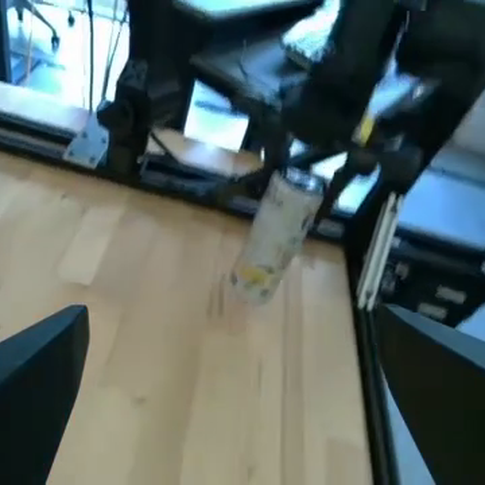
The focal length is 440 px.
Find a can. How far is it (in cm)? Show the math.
Location: (293, 200)
Edge pixels: (252, 226), (300, 247)
Size in the image = √((300 - 252)² + (247 - 226)²) = 52 px
Actual size ≈ 5.5 cm
Distance = focal length × actual size / size in the image = 440 × 5.5 / 52 = 46.5 cm
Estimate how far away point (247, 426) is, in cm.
43.2
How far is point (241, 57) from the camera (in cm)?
87.8
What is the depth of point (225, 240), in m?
0.61
